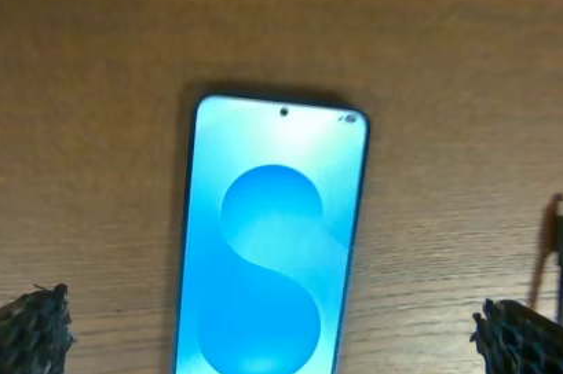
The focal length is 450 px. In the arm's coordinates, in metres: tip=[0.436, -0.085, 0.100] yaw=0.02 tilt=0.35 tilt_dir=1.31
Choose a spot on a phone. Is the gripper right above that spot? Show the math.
Phone: pixel (277, 151)
Going straight down, the gripper lands at: (258, 212)
Offset right in the image: about 0.009 m
Offset up in the image: about 0.027 m
Image right, in the arm's axes = (cos(yaw), sin(yaw)) = (cos(0.02), sin(0.02)) = (1.000, 0.020)
Image up, in the arm's axes = (-sin(yaw), cos(yaw)) = (-0.020, 1.000)
Move = offset right * image right + offset up * image up = 0.009 * (1.000, 0.020) + 0.027 * (-0.020, 1.000) = (0.008, 0.027) m
New position = tip + move = (0.436, -0.085) + (0.008, 0.027) = (0.444, -0.058) m
Length of the move = sqrt(0.008^2 + 0.027^2) = 0.028 m
Lined up (within 0.02 m)? 0.028 >= 0.02, so no
